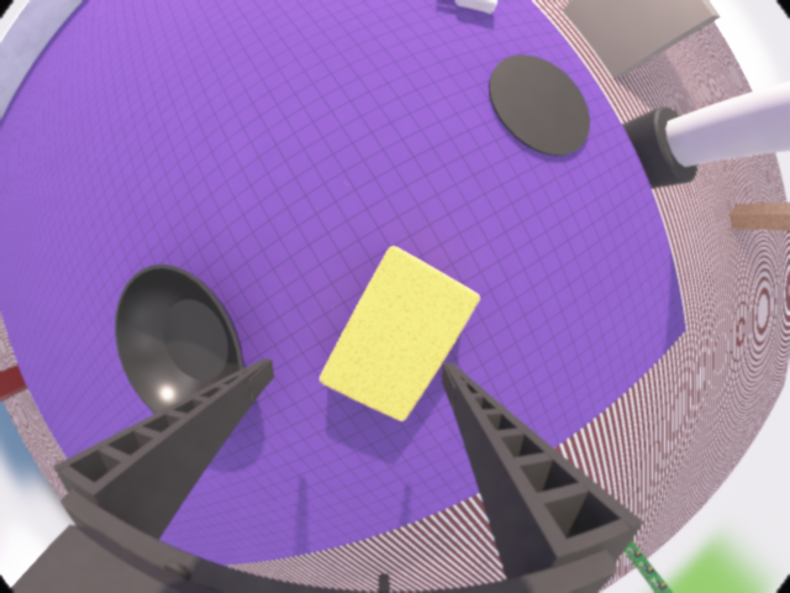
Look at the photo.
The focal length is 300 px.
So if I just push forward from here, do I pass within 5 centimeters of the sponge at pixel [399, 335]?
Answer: Yes.
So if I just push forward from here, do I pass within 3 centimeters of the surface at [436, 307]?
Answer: No.
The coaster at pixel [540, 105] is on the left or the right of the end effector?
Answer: right
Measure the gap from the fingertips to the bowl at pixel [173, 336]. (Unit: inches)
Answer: 7.4
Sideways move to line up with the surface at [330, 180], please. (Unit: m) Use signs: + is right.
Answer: -0.027
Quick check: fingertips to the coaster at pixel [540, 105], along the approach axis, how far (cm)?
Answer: 8.0
